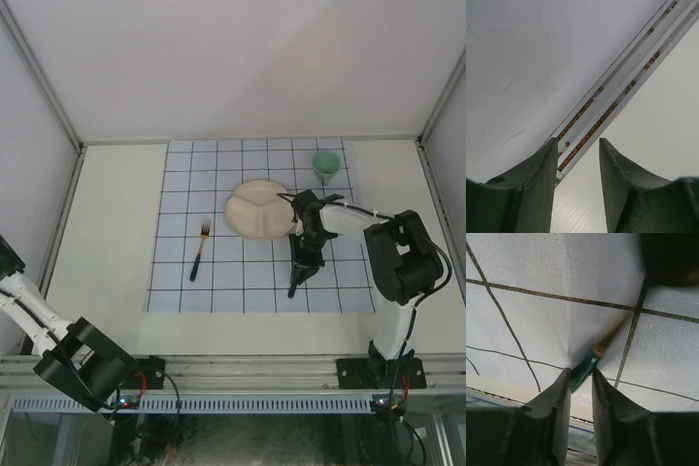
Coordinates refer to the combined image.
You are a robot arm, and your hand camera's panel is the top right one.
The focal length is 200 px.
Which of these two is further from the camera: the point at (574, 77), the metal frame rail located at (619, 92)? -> The metal frame rail located at (619, 92)
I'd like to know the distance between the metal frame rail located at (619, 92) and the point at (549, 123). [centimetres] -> About 13.7 centimetres
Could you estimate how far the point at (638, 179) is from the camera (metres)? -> About 0.073 metres
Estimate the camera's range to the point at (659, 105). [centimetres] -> About 32.8 centimetres
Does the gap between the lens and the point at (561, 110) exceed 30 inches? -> No
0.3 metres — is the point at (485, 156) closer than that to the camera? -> Yes
